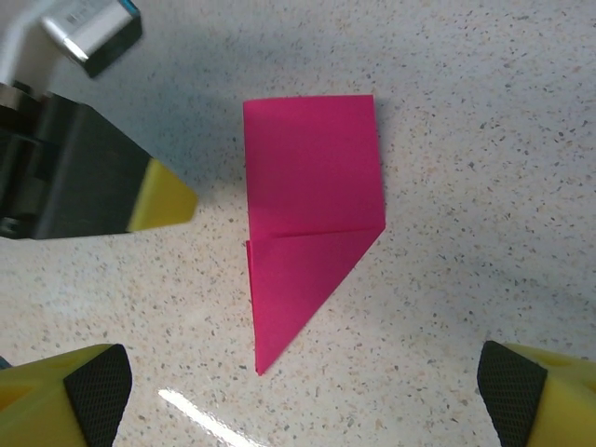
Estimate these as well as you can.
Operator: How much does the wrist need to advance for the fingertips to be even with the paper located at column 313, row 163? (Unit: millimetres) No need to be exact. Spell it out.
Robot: one hundred eighty-eight millimetres
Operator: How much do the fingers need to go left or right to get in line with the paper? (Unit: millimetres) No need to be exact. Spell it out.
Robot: right: eight millimetres
